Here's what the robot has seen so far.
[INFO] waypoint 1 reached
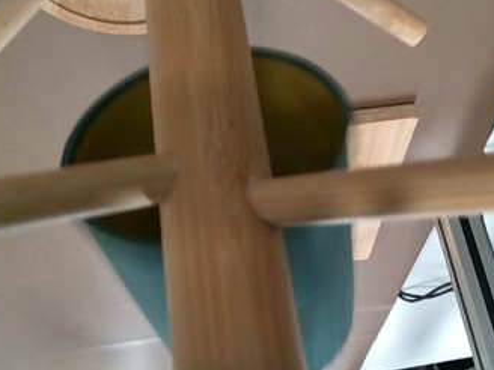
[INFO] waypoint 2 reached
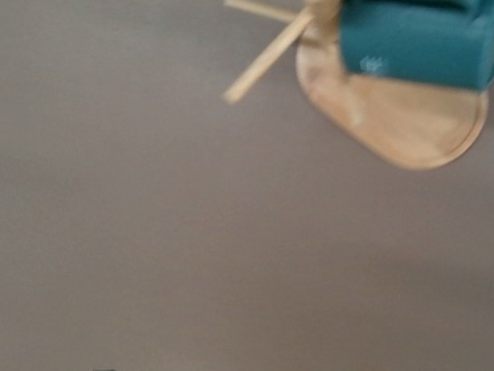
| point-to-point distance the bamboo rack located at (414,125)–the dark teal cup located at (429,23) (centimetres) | 25.3 |
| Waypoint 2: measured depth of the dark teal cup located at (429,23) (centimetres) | 31.3 |
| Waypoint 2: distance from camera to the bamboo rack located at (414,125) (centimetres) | 55.2 |
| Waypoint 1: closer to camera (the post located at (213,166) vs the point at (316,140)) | post located at (213,166) |
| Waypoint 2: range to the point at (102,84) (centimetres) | 62.4 |
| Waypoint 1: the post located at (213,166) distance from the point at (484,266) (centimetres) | 53.4 |
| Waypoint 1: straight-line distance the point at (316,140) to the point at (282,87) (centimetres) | 1.8 |
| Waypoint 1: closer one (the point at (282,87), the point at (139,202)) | point at (139,202) |
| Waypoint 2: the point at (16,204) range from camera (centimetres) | 66.6 |
